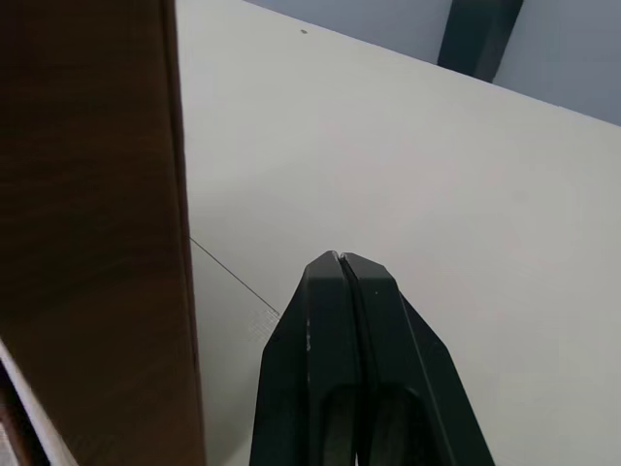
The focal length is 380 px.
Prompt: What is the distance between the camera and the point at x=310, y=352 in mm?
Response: 60 mm

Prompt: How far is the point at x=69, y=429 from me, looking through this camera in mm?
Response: 76 mm

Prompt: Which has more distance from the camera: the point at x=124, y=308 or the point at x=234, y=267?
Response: the point at x=234, y=267

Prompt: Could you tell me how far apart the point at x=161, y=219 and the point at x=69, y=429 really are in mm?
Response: 47 mm

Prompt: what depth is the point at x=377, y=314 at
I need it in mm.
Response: 66 mm

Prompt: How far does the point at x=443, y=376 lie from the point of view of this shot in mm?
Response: 61 mm

